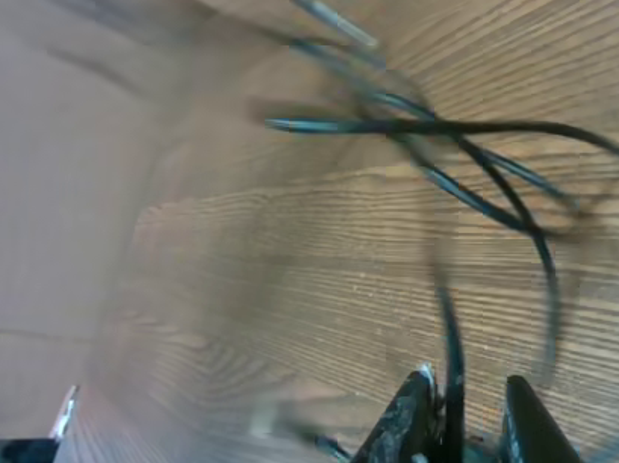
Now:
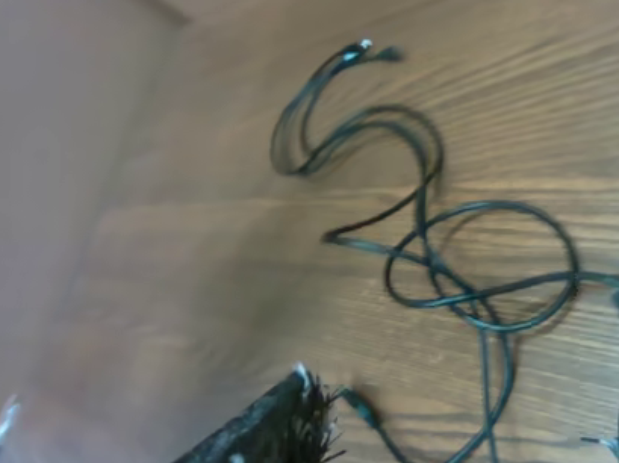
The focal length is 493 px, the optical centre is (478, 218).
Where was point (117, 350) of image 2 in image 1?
[145, 348]
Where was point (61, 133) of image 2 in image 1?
[96, 136]
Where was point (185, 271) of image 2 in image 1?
[200, 267]
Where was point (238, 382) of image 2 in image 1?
[239, 385]
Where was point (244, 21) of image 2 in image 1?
[255, 5]
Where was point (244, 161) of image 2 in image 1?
[251, 149]
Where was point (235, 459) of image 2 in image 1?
on the gripper
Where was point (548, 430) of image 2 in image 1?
out of view
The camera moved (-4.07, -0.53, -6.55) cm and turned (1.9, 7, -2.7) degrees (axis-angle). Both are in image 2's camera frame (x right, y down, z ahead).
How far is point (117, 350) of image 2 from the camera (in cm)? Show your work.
In image 1: (145, 348)
Lens distortion: small
Without the rotation = (145, 348) rotated by (-1.9, -7, 2.7) degrees = (38, 360)
Disparity in x = 38 - 117 = -79 px
Pixels from centre = 38 - 478 = -440 px
Depth = (focal length * move right - pixels from centre * move ahead) / disparity = (493 * (-4.07) - (-440) * (-6.55)) / (-79) = (-2006.51 - 2882) / (-79) = -4888.51 / (-79) = 61.9 cm
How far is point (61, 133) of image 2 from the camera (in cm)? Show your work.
In image 1: (96, 136)
Lens distortion: small
Without the rotation = (96, 136) rotated by (-1.9, -7, 2.7) degrees = (-4, 123)
Disparity in x = -4 - 61 = -65 px
Pixels from centre = -4 - 478 = -482 px
Depth = (focal length * move right - pixels from centre * move ahead) / disparity = (493 * (-4.07) - (-482) * (-6.55)) / (-65) = (-2006.51 - 3157.1) / (-65) = -5163.61 / (-65) = 79.4 cm
